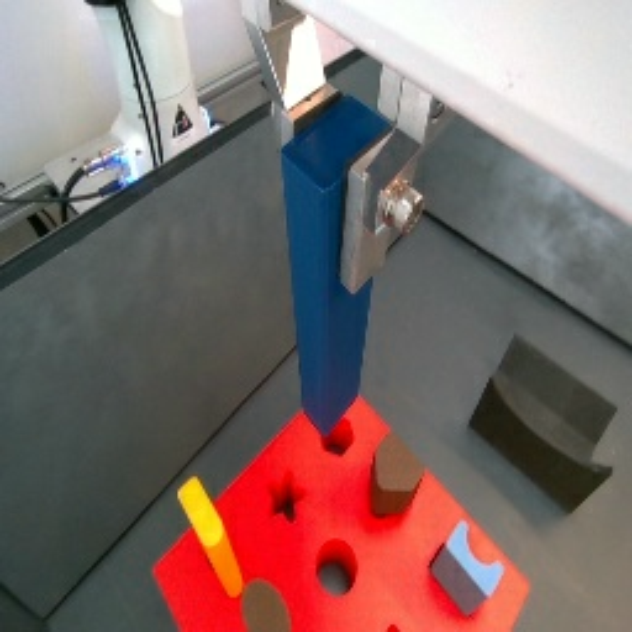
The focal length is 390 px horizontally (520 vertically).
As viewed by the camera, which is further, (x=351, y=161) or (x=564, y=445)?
(x=564, y=445)

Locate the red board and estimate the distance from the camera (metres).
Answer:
[297, 556], 0.338 metres

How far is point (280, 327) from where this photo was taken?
49.7 centimetres

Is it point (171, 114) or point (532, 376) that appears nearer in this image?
point (532, 376)

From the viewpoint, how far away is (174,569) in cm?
33.2

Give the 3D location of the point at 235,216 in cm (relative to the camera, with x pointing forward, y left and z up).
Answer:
(46.6, 8.8, 9.3)

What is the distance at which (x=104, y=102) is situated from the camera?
2.696ft

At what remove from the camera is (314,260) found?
14.3 cm

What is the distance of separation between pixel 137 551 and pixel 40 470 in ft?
0.354

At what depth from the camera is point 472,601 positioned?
0.296 meters

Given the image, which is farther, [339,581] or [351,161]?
[339,581]

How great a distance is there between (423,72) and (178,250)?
0.390 m

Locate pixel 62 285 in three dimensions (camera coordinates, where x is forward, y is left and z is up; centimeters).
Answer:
(36.2, 23.2, 2.4)

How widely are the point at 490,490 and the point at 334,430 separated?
178 mm

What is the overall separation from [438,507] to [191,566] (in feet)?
0.744

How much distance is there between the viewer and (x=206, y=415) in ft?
1.446

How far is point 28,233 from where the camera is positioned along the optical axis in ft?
2.459

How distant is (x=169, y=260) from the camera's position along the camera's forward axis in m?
0.421
